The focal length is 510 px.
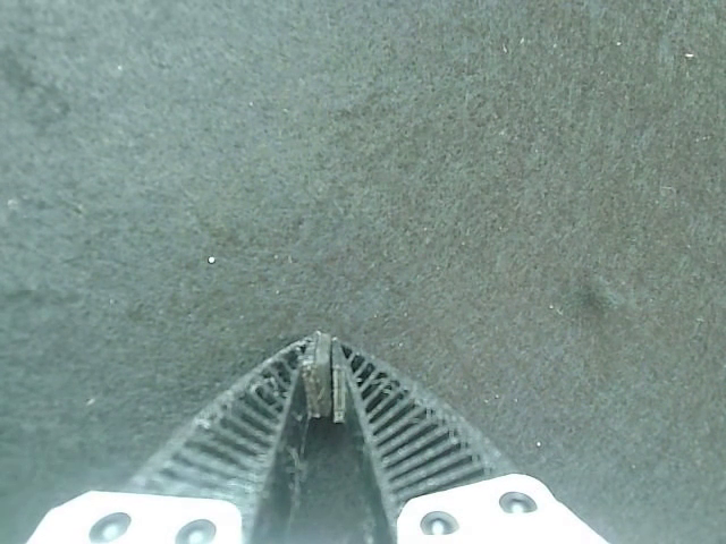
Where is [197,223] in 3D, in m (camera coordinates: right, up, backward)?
(-0.044, 0.011, -0.141)

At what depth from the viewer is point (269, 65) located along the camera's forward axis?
0.146m

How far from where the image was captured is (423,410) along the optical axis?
103 millimetres

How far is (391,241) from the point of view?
0.499 ft

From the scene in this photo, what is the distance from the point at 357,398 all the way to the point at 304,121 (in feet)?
0.263

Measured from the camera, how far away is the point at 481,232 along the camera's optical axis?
0.521 feet

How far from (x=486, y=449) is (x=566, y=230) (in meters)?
0.096

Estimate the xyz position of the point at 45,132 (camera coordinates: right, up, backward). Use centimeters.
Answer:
(-8.0, 3.4, -13.3)

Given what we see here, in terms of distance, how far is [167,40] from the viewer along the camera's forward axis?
0.140m

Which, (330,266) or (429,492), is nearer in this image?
(429,492)

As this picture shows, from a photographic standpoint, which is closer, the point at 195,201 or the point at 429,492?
the point at 429,492

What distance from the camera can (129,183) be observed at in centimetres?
13.8

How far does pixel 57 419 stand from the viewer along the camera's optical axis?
131mm

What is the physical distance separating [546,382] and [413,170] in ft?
0.252

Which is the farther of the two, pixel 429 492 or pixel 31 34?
pixel 31 34

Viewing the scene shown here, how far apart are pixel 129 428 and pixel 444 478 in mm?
84

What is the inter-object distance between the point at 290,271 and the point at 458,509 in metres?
0.083

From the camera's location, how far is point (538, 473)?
0.155 metres

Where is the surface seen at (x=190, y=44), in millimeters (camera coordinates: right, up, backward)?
(-46, 60, -142)

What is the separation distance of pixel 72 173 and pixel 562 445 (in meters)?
0.160

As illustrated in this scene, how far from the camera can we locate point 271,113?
0.146 meters
